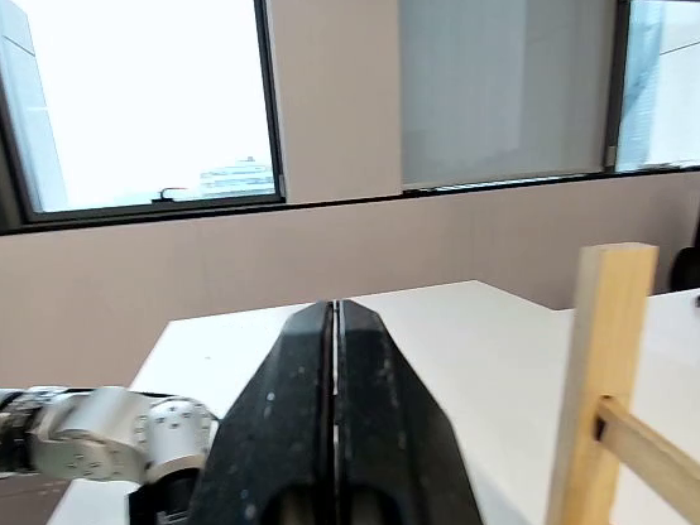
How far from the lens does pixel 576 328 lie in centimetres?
19.2

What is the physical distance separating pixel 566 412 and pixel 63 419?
32.6 cm

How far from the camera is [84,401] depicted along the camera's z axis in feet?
0.91

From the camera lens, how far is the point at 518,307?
0.68 metres

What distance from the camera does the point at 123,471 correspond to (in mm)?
261

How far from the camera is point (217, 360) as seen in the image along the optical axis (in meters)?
0.60

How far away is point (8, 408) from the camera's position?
273mm

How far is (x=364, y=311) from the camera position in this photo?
0.08 metres

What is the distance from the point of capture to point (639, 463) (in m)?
0.16

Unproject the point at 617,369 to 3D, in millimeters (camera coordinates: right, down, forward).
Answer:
(132, 53, 187)

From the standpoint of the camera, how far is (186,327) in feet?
2.47

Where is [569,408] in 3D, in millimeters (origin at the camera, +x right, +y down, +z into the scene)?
(116, 77, 199)

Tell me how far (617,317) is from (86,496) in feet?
1.50

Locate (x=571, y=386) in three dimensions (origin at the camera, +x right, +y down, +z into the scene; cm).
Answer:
(11.6, 6.5, 19.6)
